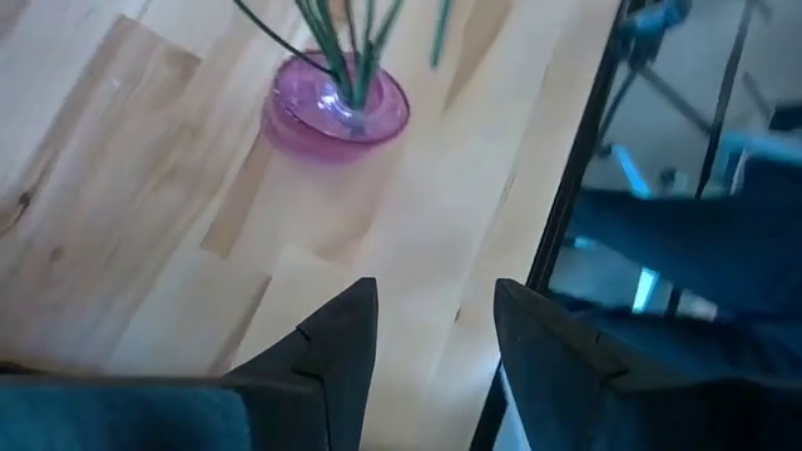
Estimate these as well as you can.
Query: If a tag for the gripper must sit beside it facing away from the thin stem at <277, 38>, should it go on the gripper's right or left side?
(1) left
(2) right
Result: 2
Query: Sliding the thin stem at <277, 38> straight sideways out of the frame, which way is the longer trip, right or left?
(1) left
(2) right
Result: 2
